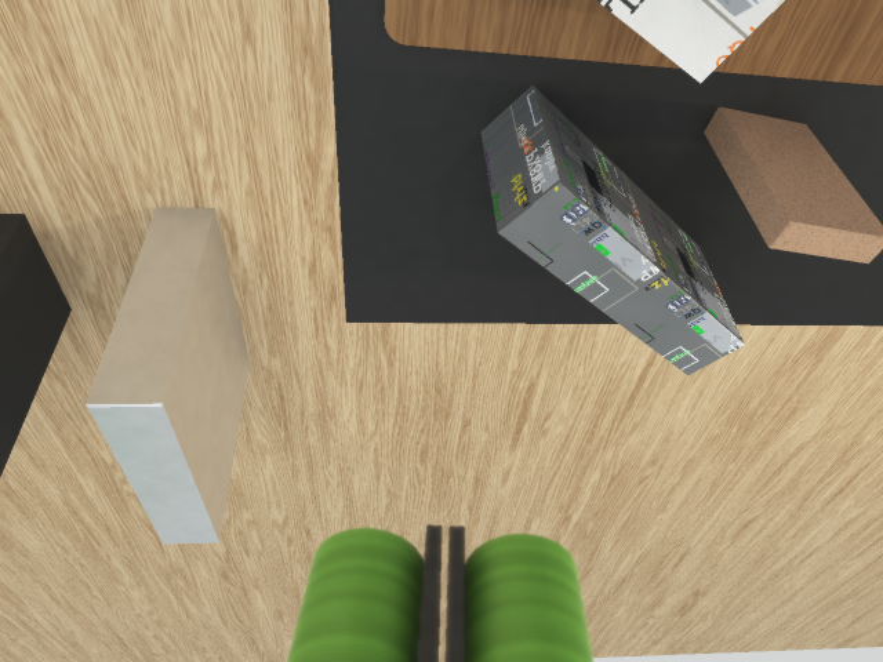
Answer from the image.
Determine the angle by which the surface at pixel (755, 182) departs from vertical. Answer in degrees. 0
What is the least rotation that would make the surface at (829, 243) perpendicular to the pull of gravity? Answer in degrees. 0
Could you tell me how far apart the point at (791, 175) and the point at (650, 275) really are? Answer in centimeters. 7.6
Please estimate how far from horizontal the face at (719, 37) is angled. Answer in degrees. 0
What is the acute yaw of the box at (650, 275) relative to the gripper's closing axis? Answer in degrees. 43
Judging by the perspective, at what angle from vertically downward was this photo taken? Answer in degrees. 49
